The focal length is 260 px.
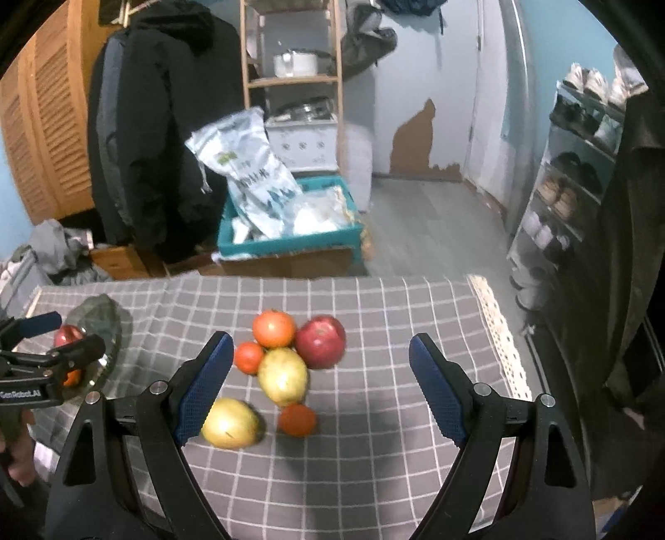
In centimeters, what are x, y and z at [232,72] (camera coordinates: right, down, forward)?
(-29.5, -65.0, 62.7)

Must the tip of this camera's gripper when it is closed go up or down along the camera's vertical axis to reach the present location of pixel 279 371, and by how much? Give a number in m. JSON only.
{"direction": "down", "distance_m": 0.086}

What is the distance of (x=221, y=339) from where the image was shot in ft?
0.329

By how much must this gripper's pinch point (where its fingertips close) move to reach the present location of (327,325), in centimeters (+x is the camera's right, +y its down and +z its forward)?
(0.6, 3.7, 20.1)

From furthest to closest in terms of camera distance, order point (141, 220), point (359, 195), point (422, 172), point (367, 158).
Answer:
point (422, 172) > point (359, 195) > point (367, 158) > point (141, 220)

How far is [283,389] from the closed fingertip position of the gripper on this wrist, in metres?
0.186

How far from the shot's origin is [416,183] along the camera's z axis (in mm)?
1597

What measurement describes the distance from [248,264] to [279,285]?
0.703ft

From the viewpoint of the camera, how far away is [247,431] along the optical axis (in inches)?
9.15

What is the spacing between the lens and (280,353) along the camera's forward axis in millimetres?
311

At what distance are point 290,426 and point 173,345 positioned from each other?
0.230 m

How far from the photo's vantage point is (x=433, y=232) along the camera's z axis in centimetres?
118.7

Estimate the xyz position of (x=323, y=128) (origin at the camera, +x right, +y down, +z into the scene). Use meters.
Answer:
(0.006, -0.422, 0.691)

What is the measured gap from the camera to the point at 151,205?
59.0cm

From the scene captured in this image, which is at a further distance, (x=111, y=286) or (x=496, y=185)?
(x=496, y=185)

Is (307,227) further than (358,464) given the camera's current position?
Yes

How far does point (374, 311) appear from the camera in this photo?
1.321 ft

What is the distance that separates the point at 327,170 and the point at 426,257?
0.576 metres

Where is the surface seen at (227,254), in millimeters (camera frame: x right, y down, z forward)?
(-225, -34, 585)

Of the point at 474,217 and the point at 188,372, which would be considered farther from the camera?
the point at 474,217

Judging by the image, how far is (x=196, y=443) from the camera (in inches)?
9.88

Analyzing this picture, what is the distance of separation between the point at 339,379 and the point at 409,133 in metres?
1.605

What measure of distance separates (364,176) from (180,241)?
87.2 cm

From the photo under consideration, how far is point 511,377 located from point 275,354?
13.33 inches

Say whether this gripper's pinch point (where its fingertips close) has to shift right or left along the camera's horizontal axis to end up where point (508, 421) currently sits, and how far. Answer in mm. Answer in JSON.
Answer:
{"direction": "right", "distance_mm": 59}

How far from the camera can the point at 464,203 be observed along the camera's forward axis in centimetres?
141.6

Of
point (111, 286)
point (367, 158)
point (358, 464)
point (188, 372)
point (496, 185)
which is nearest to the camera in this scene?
point (188, 372)
